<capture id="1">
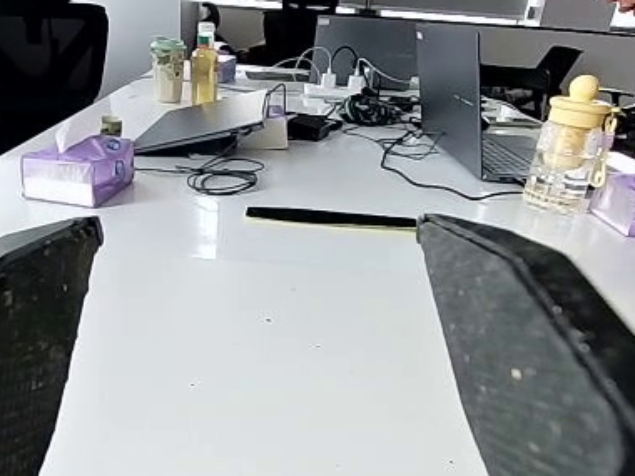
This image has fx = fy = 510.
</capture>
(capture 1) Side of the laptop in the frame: right.
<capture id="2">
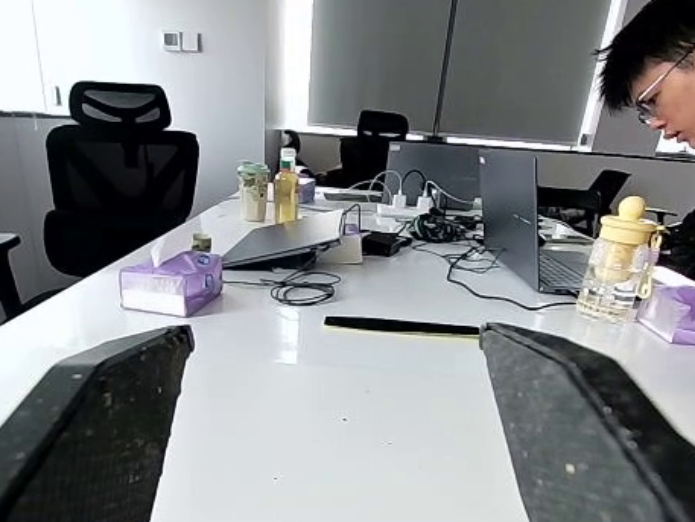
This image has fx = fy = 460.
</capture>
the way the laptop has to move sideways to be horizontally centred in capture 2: left.
